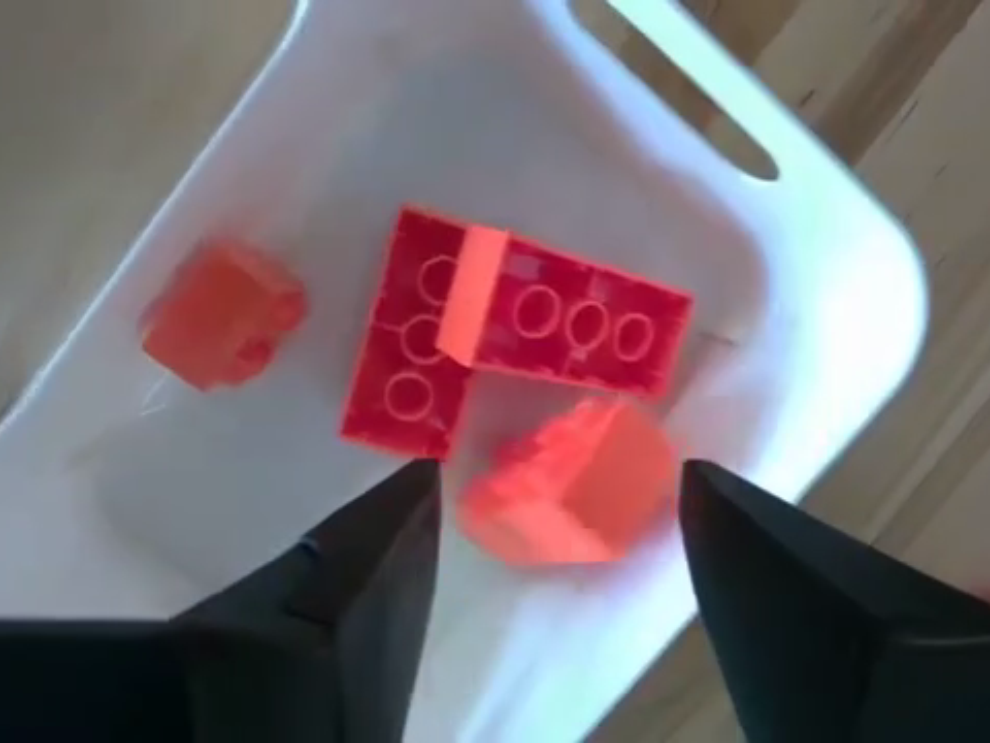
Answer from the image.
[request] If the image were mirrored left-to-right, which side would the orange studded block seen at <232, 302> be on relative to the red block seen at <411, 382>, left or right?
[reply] right
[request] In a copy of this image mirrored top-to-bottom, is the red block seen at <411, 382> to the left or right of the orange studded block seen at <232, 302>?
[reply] right
